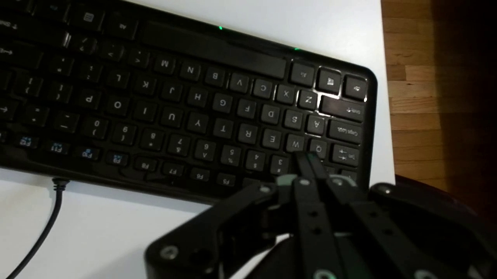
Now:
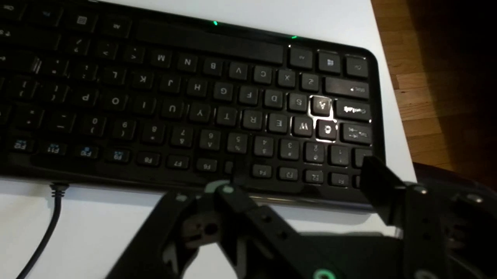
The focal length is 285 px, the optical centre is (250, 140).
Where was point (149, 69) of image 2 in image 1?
[152, 74]
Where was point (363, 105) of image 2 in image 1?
[356, 127]
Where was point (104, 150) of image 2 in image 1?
[104, 153]
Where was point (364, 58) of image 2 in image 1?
[365, 79]
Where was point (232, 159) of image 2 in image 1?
[225, 170]
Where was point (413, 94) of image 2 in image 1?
[419, 88]
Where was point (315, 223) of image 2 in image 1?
hidden
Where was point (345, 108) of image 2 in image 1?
[338, 129]
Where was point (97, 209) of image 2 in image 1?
[95, 203]
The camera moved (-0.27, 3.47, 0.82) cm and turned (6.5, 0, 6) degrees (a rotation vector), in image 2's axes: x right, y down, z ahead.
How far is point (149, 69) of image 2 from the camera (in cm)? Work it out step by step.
In image 1: (152, 74)
Lens distortion: small
Corrected for the turn = (152, 74) rotated by (-6.5, 0, -6) degrees = (149, 118)
Disparity in y = 118 - 69 = 49 px
Pixels from centre = 118 - 140 = -22 px
Depth = (focal length × move down - pixels from centre × move ahead) / disparity = (285 × 3.47 - (-22) × 0.82) / 49 = (988.95 - (-18.04)) / 49 = 1006.99 / 49 = 20.6 cm
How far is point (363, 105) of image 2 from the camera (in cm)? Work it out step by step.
In image 1: (356, 127)
Lens distortion: small
Corrected for the turn = (356, 127) rotated by (-6.5, 0, -6) degrees = (356, 148)
Disparity in y = 148 - 105 = 43 px
Pixels from centre = 148 - 140 = 8 px
Depth = (focal length × move down - pixels from centre × move ahead) / disparity = (285 × 3.47 - 8 × 0.82) / 43 = (988.95 - 6.56) / 43 = 982.39 / 43 = 22.8 cm
